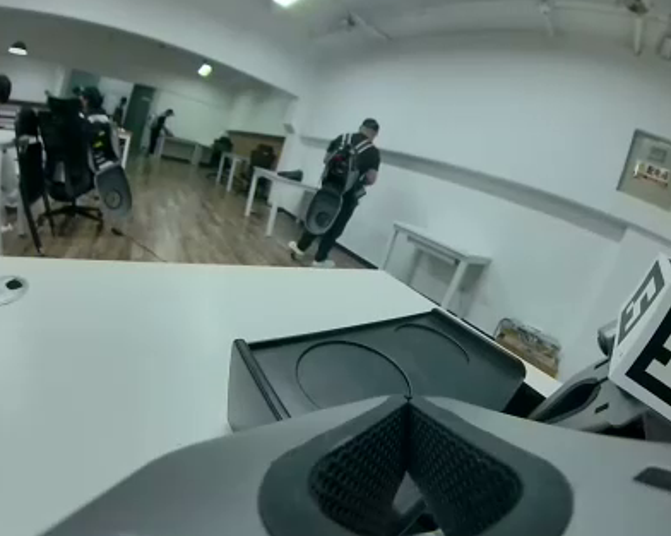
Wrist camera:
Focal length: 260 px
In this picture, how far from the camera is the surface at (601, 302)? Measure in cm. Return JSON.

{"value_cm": 127.0}

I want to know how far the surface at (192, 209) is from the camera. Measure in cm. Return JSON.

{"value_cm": 330.1}

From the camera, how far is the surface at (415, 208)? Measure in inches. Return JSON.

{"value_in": 104.8}

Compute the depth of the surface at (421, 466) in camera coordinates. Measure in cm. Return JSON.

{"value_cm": 8.2}

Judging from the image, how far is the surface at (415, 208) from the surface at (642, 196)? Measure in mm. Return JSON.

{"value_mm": 2119}

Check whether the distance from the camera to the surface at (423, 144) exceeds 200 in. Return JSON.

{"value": false}

